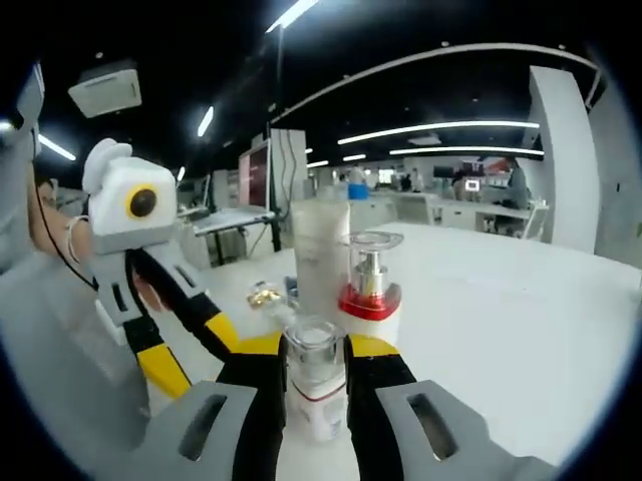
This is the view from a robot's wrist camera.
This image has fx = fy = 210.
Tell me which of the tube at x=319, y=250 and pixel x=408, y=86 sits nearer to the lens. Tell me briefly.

Should be the tube at x=319, y=250.

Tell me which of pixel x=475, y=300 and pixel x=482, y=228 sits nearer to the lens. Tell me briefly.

Should be pixel x=475, y=300.

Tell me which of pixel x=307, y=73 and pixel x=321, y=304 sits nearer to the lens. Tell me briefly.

Should be pixel x=321, y=304.

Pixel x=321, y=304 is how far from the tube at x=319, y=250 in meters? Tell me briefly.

~0.043 m

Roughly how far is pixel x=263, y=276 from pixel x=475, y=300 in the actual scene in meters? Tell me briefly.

About 0.481 m, straight-line.

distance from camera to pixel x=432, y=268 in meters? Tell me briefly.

About 0.479 m.

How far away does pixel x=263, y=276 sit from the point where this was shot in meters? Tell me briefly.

I'd say 0.518 m.

